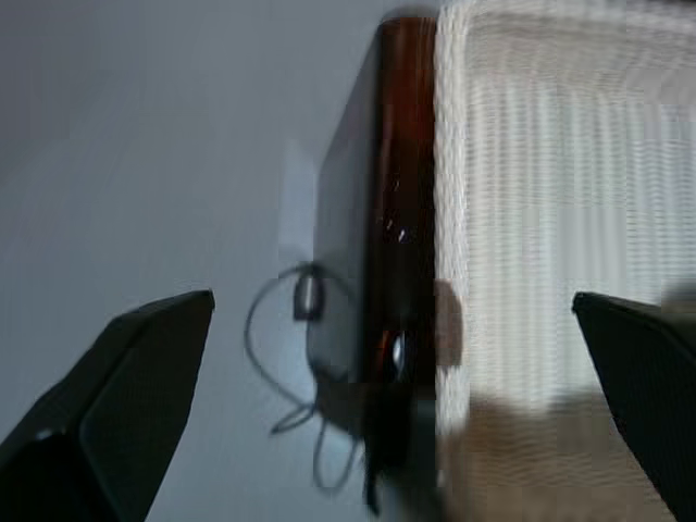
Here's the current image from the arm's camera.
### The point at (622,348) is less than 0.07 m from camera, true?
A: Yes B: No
B

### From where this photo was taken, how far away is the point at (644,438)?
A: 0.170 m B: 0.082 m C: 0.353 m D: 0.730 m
B

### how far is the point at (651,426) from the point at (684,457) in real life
0.007 m

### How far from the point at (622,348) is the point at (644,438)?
0.018 m

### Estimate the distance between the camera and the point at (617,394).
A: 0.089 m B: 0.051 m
A

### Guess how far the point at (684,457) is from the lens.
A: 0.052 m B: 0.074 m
B

